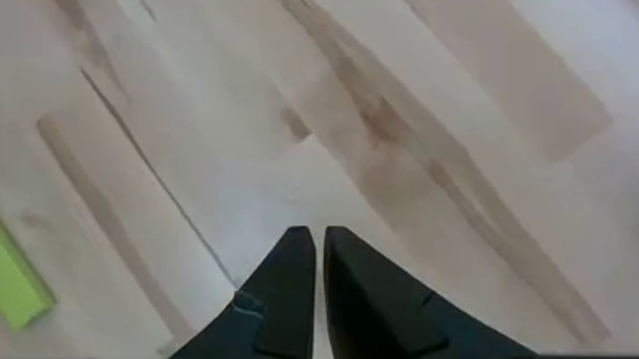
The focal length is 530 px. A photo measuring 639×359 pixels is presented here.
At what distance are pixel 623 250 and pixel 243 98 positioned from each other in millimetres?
220

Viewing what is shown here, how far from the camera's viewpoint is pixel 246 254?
296 mm

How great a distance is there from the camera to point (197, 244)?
0.298 m

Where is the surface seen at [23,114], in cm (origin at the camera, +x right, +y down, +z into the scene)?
(-18.4, -4.0, 31.1)

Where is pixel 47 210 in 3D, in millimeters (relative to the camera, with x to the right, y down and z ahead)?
(-163, 19, 304)

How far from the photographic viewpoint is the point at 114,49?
31.3 centimetres

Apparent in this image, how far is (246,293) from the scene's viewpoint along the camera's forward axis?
7.5 cm

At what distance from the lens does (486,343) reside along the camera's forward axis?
2.57 inches

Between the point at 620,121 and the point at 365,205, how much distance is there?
0.470 feet

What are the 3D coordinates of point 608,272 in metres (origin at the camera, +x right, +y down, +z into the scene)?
(0.149, 0.048, 0.287)

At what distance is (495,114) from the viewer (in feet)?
0.977

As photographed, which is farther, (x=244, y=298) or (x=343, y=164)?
(x=343, y=164)

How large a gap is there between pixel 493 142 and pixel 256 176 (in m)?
0.132

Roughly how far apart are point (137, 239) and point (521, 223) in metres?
0.213

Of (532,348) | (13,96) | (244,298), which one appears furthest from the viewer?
(13,96)

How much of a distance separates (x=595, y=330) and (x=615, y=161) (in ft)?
0.291

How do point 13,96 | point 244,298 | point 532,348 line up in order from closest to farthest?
point 244,298, point 532,348, point 13,96

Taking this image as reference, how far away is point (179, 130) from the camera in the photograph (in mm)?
306

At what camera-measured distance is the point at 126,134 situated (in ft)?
1.007

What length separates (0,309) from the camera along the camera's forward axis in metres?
0.285

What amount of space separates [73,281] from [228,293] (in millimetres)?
92

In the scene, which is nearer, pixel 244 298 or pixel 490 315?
pixel 244 298
